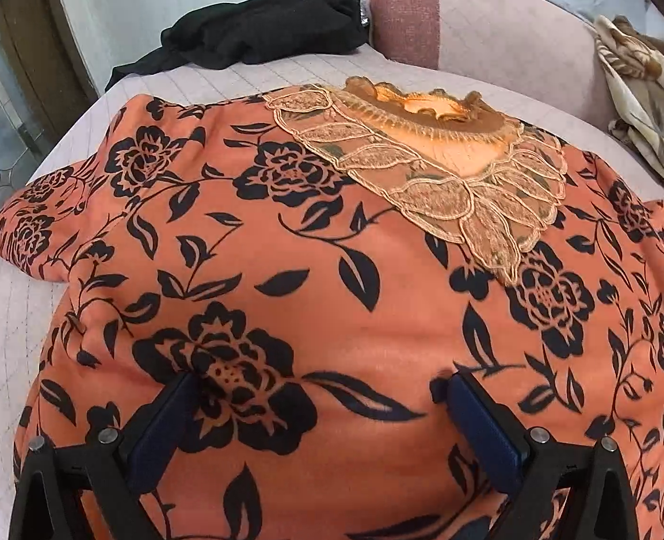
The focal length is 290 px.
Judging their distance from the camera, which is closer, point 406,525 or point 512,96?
point 406,525

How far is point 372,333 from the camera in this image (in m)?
0.127

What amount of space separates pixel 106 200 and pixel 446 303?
0.220 meters

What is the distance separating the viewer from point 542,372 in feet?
0.382

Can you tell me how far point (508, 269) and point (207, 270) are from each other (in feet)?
0.533

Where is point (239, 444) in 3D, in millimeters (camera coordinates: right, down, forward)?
(-37, 70, 100)

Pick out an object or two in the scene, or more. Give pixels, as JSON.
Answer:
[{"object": "black garment", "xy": [266, 33]}, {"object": "pink cushion", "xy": [405, 9]}]

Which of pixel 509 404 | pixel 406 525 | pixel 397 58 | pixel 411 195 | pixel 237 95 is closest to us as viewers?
pixel 406 525

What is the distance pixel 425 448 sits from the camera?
0.101 meters

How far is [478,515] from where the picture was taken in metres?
0.080

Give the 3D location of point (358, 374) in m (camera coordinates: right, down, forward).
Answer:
(0.011, 0.043, 0.117)

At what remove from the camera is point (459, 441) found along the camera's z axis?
10.1 cm

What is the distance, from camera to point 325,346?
12.3cm

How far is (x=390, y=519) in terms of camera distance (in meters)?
0.084

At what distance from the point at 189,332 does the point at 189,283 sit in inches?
1.02

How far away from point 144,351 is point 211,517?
0.260 ft

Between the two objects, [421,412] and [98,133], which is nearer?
[421,412]

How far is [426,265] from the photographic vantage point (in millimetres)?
145
